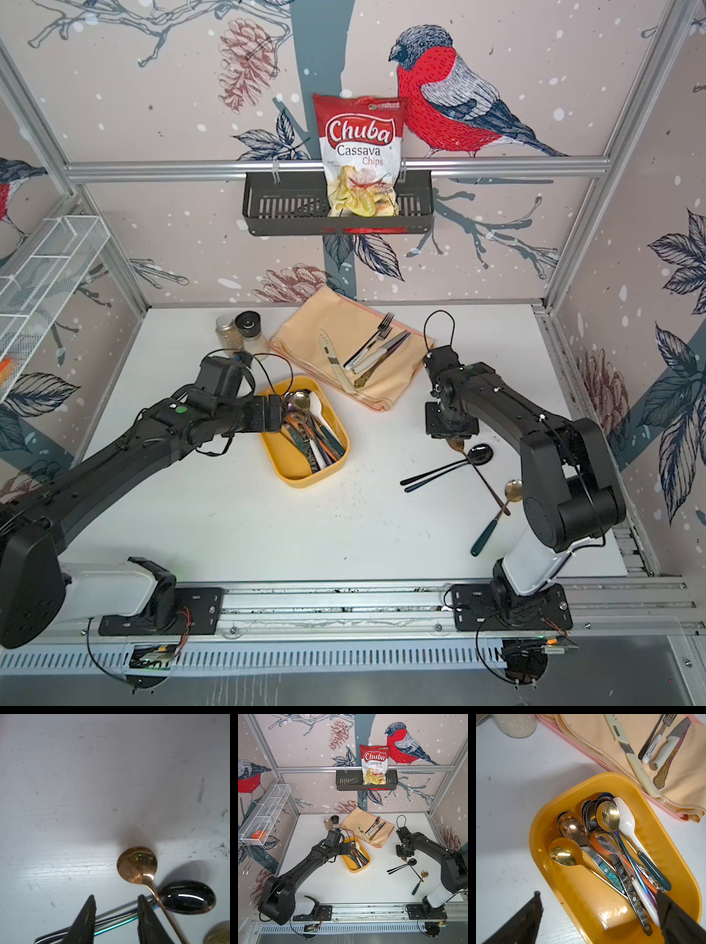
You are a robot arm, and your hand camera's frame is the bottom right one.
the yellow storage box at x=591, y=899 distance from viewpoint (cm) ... 20.9
